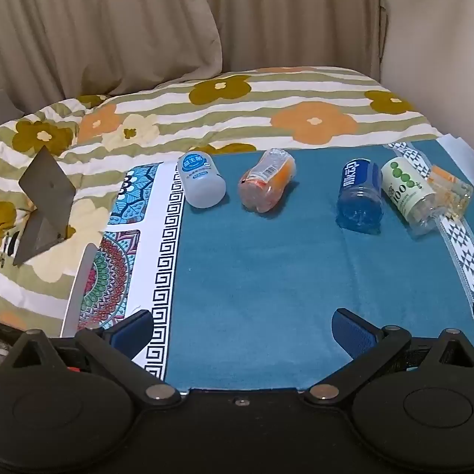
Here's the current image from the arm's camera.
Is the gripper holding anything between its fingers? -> No, nothing.
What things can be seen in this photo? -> Gripper, plastic bottles or containers, teal cloth, floral striped quilt, grey folded object, curtains
Is the grey-white cup at column 201, row 181 small enough across to fit a 4.2 cm opening? -> No.
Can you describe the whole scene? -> A black gripper with two blue-padded fingers faces a teal surface with patterned borders, where several plastic bottles or containers are grouped toward the far side. Behind it is a striped, flowered bedcover, with a grey folded object resting on the left. Beige-brown curtains hang in the background.
